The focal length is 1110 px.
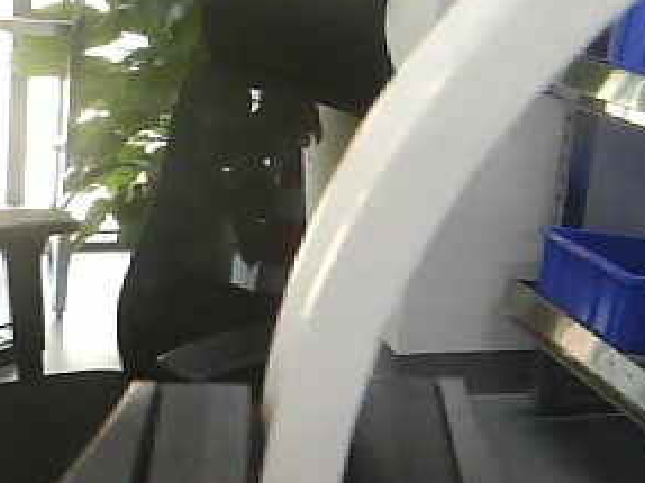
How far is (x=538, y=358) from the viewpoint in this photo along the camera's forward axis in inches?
103.37

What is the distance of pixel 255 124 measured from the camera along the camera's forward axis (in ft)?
5.818

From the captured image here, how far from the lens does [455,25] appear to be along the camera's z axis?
88 mm

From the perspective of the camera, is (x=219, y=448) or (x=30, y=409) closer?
(x=219, y=448)

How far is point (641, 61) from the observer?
201.3cm

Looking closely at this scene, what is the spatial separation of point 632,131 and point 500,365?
0.618 meters

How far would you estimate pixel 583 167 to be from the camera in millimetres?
2451

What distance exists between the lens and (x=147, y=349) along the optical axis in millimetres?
1684

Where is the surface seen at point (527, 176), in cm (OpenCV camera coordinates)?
(45.6, -14.7, 248.4)

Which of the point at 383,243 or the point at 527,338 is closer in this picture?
the point at 383,243

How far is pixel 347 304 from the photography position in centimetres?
8.6

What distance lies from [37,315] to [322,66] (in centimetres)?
58.2

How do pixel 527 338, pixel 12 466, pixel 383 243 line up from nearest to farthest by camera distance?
pixel 383 243 < pixel 12 466 < pixel 527 338

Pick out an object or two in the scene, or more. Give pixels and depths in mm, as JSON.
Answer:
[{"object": "white curved PVC pipe", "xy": [479, 32], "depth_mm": 84}]

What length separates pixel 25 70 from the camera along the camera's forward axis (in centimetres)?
283.7

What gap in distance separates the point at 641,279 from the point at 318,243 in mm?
2114

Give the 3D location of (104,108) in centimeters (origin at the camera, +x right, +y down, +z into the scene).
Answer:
(-56.1, -34.1, 281.0)
